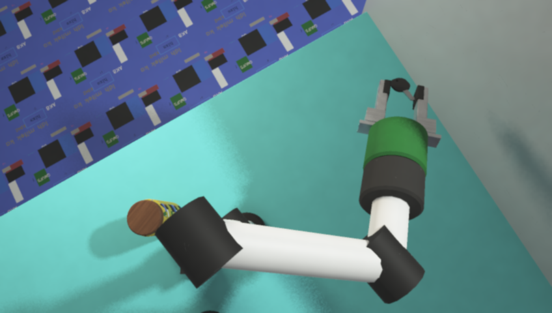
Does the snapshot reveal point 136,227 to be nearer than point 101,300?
Yes

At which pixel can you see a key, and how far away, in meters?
(401, 87), 0.564 meters

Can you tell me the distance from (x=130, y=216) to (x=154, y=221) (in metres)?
0.04

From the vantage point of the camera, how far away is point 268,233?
0.35 metres

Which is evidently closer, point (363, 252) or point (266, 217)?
point (363, 252)

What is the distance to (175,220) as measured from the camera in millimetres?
317

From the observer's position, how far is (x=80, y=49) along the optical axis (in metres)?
1.66

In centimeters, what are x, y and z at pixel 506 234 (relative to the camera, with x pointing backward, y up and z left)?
(-72.6, -14.5, -43.0)

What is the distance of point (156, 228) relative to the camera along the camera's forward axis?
2.029ft

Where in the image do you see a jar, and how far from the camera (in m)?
[150,216], 0.621 m

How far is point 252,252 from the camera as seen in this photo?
1.097 ft

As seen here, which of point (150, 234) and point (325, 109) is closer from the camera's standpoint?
point (150, 234)

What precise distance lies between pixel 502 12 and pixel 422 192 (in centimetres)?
25.0

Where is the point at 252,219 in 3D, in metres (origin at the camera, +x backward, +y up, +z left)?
(-0.714, -0.115, 0.044)

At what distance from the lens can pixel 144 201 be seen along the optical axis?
24.61 inches

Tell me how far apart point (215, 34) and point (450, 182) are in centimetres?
121.9

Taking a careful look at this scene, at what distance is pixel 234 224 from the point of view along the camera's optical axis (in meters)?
0.34

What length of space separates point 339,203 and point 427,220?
169mm

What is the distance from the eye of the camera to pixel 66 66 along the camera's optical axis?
1.65 m
